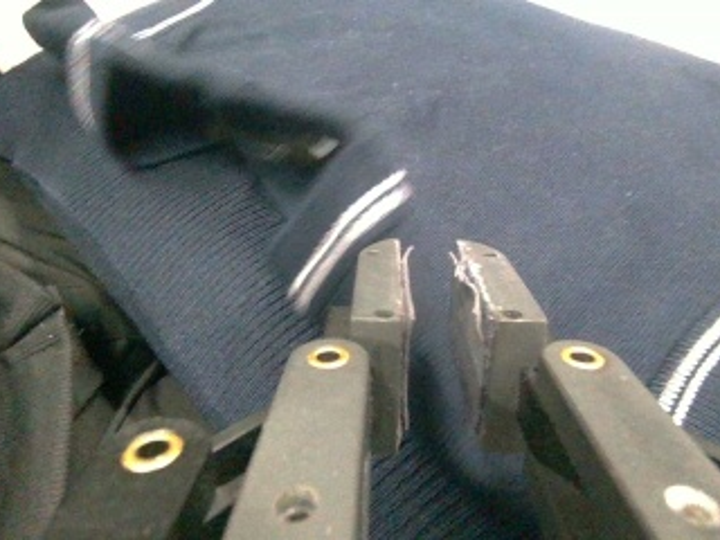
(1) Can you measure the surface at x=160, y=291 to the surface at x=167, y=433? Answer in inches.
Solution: The distance is about 4.7 in.
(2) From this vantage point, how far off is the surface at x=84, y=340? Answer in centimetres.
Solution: 24.2 cm or so.
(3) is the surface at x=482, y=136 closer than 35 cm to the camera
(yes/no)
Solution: yes
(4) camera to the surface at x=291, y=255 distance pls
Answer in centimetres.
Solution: Roughly 16.8 cm from the viewpoint.
